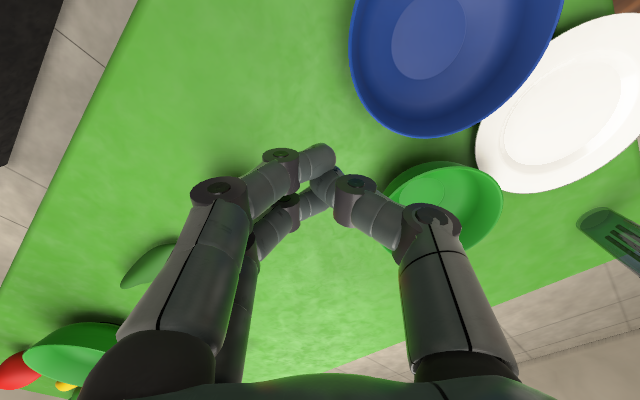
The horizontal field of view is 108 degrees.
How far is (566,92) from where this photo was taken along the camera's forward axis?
0.346m

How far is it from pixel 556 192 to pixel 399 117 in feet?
1.233

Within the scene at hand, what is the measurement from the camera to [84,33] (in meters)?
0.957

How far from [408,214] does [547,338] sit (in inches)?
141.40

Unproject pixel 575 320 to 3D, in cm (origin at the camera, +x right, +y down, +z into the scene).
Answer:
(242.3, 114.3, 223.5)

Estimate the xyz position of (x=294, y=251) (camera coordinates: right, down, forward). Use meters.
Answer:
(-0.058, 0.118, 0.539)

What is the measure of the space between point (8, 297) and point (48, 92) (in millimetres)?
969

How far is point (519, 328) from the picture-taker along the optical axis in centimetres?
231.3

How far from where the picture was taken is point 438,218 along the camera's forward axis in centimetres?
8.2

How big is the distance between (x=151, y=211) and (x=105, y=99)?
0.693 feet

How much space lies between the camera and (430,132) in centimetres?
31.8

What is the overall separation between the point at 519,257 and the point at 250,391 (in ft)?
2.350

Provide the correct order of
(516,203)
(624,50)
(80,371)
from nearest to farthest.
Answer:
1. (624,50)
2. (516,203)
3. (80,371)

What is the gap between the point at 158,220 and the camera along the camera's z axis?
19.10 inches

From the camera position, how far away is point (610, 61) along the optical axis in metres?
0.321

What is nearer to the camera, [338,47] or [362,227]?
[362,227]

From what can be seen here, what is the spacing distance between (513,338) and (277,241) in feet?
11.095

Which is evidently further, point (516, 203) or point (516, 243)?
point (516, 243)

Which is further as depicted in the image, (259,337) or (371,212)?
(259,337)

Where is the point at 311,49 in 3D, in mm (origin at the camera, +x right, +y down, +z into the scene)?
(-11, -203, 318)

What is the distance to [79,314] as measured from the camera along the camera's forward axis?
0.682 metres

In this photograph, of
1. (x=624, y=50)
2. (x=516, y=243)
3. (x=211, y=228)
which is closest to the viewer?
(x=211, y=228)

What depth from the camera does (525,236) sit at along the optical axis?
20.34 inches
